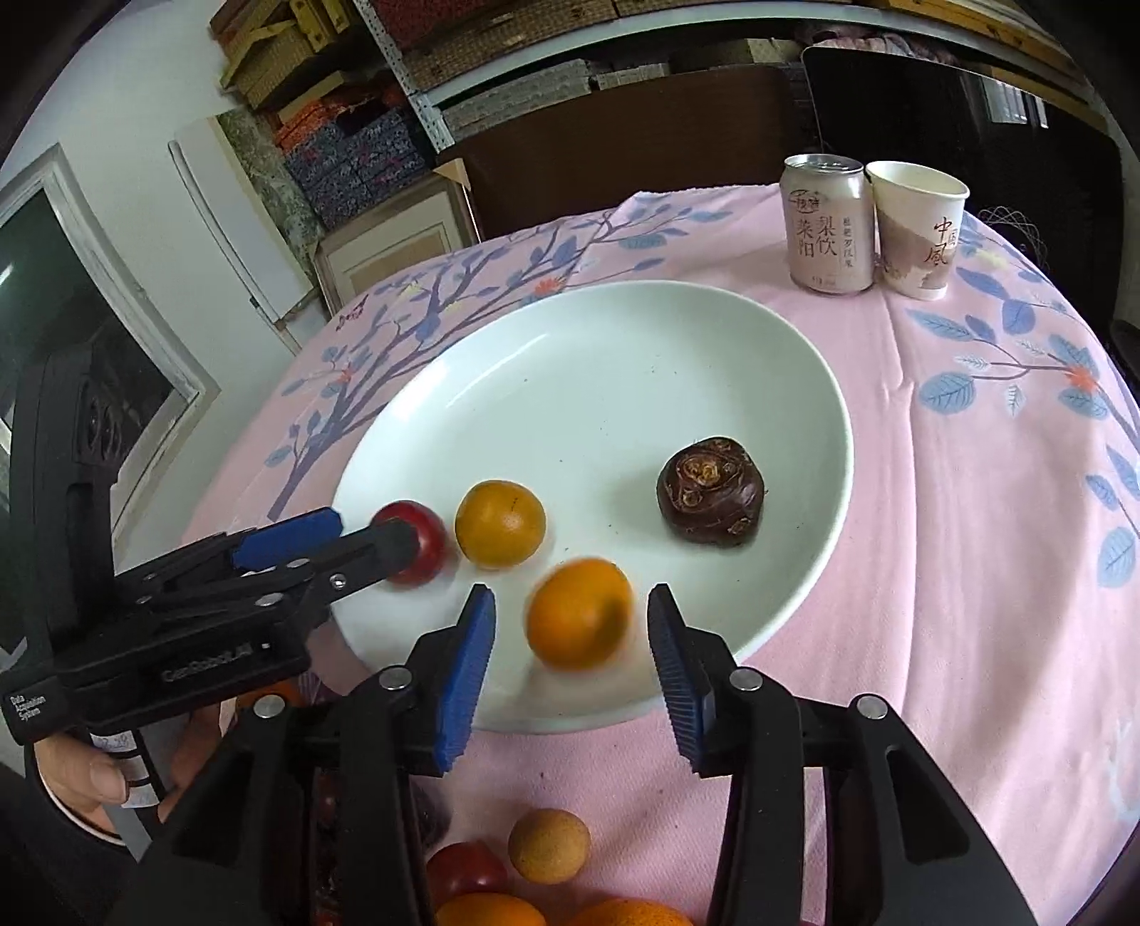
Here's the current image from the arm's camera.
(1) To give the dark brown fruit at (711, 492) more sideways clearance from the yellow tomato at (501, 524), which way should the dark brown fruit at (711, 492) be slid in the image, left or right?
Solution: right
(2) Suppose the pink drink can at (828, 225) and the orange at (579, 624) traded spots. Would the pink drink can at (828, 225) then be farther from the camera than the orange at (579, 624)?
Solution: no
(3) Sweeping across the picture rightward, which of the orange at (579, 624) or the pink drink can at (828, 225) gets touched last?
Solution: the pink drink can
